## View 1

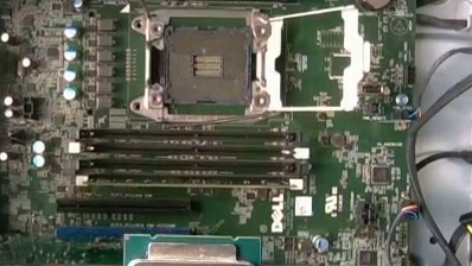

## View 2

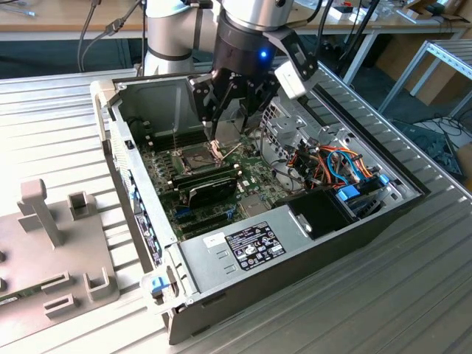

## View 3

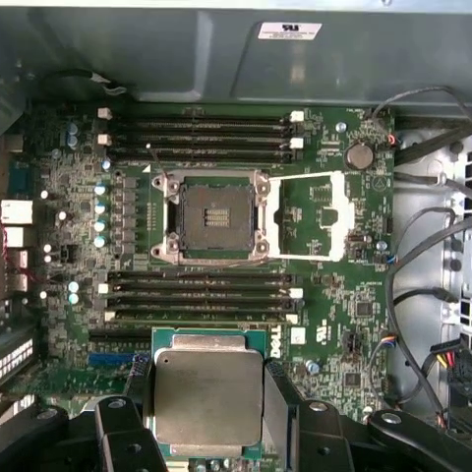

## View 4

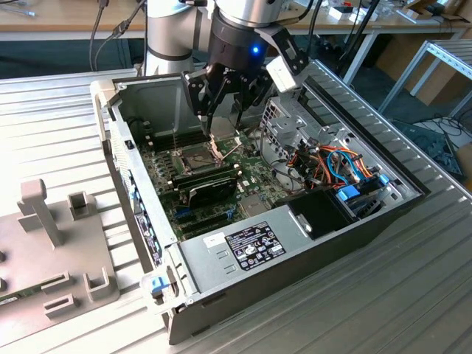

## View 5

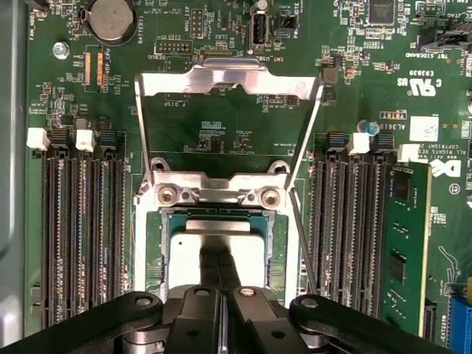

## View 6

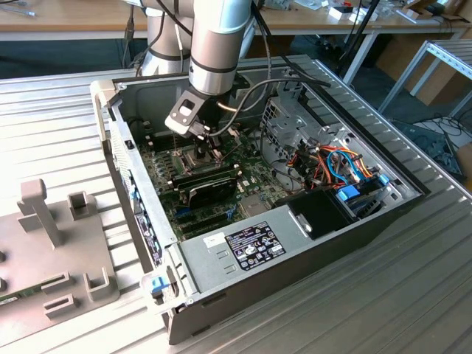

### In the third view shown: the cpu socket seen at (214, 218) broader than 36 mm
yes

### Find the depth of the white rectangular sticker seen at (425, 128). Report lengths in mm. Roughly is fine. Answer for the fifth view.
Roughly 168 mm from the viewpoint.

